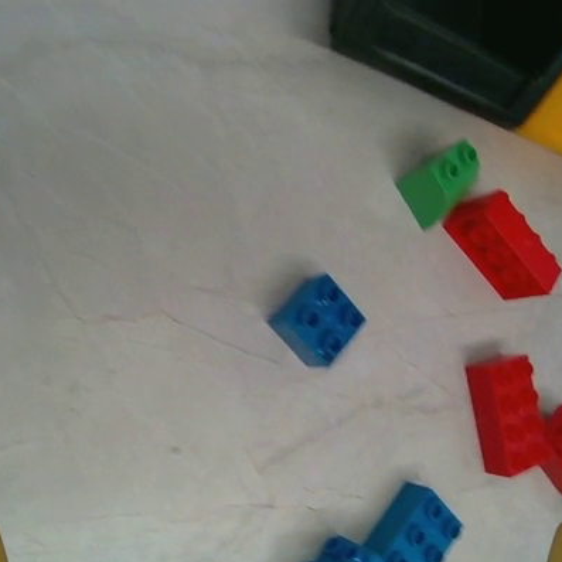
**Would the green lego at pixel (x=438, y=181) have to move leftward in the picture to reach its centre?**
yes

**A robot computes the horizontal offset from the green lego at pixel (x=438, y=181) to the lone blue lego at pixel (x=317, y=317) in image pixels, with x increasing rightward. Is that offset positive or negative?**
negative

